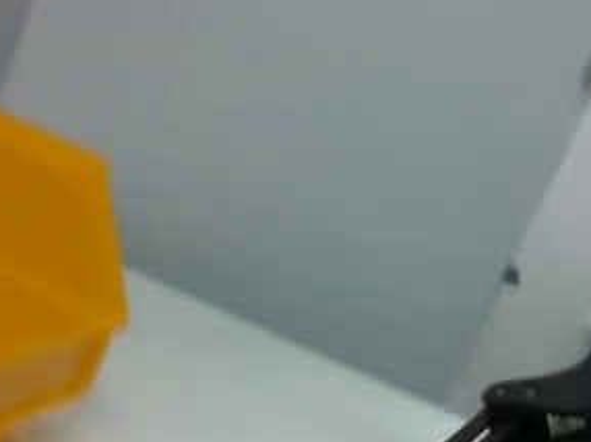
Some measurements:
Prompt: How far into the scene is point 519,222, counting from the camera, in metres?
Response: 0.938 m

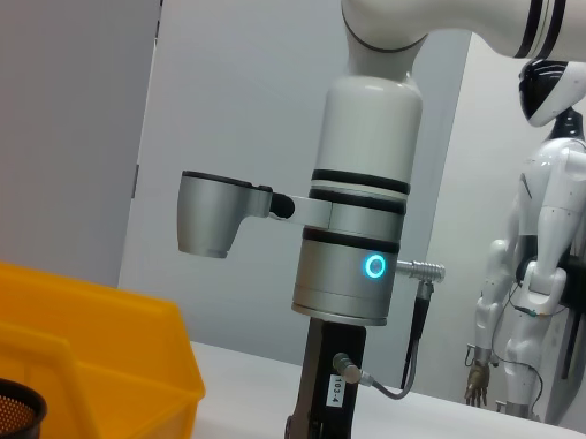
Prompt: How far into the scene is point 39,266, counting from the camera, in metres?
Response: 0.724 m

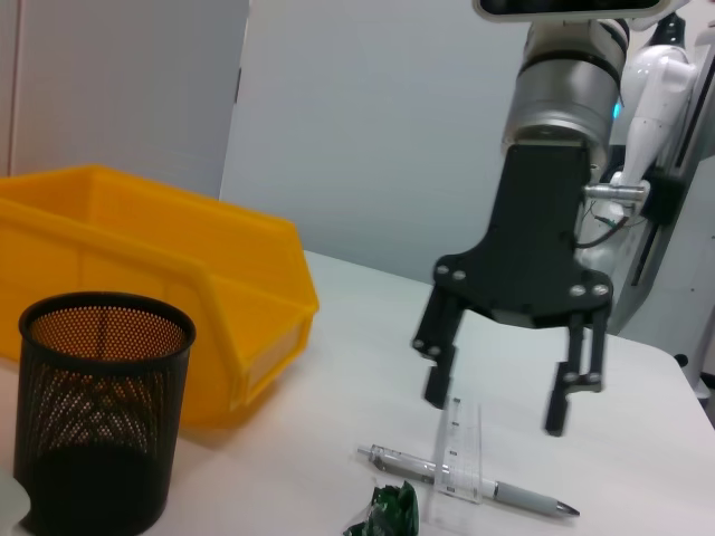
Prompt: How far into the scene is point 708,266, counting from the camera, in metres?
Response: 1.880 m

